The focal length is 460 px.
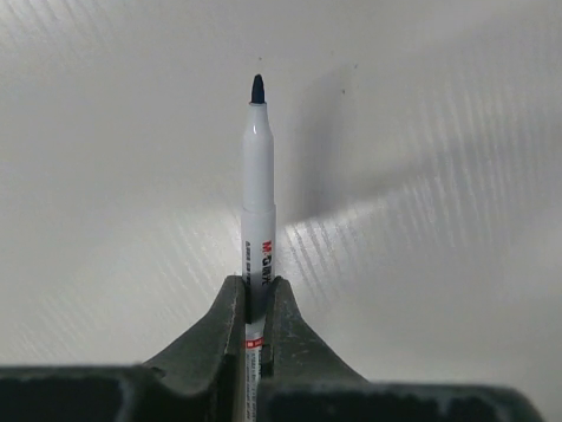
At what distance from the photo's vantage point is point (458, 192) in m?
0.157

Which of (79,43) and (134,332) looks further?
(134,332)

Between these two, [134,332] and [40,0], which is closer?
[40,0]

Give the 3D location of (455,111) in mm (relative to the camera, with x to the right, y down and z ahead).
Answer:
(55, -31, 147)

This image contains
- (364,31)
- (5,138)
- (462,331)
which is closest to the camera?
(364,31)

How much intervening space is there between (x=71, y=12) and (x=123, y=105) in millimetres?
30

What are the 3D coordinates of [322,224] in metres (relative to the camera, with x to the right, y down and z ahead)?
(0.015, 0.005, 0.166)

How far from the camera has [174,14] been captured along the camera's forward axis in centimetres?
13.9

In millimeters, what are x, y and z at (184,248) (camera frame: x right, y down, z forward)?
(-36, 14, 174)

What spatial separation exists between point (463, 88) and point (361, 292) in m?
0.082

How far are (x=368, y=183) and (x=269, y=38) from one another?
5.7 centimetres

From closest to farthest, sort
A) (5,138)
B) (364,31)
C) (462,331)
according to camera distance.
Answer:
(364,31)
(5,138)
(462,331)

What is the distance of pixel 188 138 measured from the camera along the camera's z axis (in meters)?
0.155

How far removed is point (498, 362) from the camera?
192mm

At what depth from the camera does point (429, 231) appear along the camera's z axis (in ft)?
0.541

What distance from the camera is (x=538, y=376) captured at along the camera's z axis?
0.194 metres

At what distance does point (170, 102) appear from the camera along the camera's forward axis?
0.150 meters

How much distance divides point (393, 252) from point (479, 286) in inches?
1.48

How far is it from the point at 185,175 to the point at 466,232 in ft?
0.332

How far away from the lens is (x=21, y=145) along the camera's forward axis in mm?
159

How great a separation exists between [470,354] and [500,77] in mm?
112

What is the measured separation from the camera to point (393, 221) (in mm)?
164

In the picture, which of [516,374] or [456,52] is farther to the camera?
[516,374]
